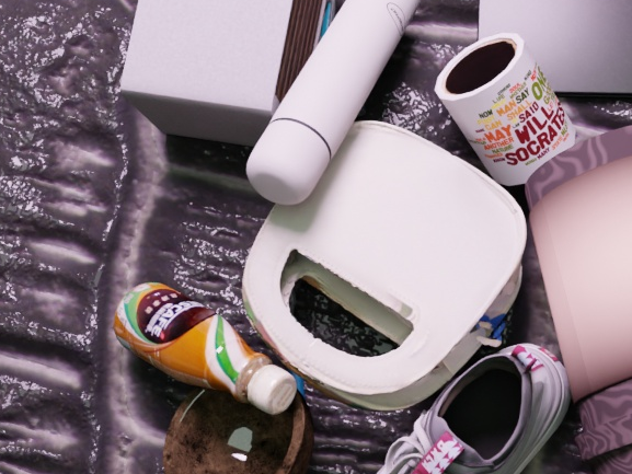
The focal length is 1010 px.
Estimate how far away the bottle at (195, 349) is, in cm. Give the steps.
Edge pixels: (120, 300), (292, 404)
Real size ≈ 15.1 cm
Size in pixels = √((292 - 120)² + (404 - 300)²) = 201 px
Depth = focal length × real size / size in pixels = 1010 × 15.1 / 201 = 75.9 cm
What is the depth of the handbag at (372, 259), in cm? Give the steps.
Edge pixels: (482, 171), (290, 369)
Real size ≈ 20.9 cm
Size in pixels = √((482 - 290)² + (369 - 171)²) = 276 px
Depth = focal length × real size / size in pixels = 1010 × 20.9 / 276 = 76.5 cm
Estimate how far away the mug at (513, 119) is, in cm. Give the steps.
Edge pixels: (465, 47), (543, 164)
Real size ≈ 10.9 cm
Size in pixels = √((543 - 465)² + (164 - 47)²) = 141 px
Depth = focal length × real size / size in pixels = 1010 × 10.9 / 141 = 78.1 cm
